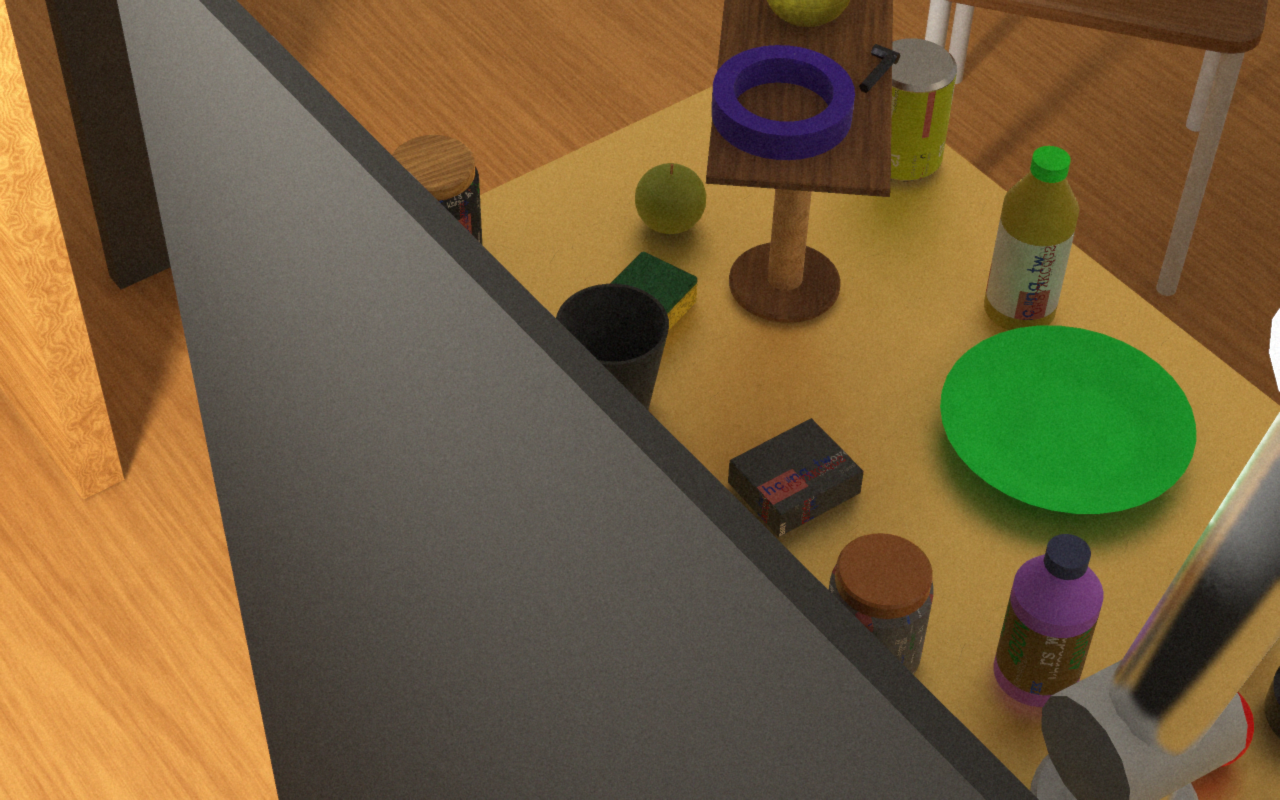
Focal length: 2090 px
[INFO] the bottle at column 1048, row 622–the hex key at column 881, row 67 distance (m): 0.5
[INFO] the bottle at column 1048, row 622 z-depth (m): 1.4
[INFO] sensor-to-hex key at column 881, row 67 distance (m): 1.6
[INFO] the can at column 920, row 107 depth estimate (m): 1.8
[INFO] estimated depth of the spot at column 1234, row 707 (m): 1.3
